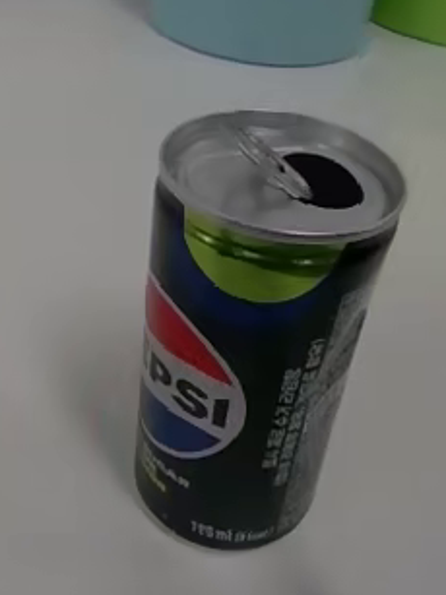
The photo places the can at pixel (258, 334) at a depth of 0.154 m.
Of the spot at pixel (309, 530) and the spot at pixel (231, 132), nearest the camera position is the spot at pixel (231, 132).
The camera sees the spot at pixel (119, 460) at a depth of 0.215 m.
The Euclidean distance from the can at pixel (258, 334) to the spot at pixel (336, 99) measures 0.319 m.
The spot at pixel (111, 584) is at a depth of 0.186 m.
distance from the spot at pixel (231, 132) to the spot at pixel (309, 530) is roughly 0.107 m
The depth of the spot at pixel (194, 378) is 0.166 m.
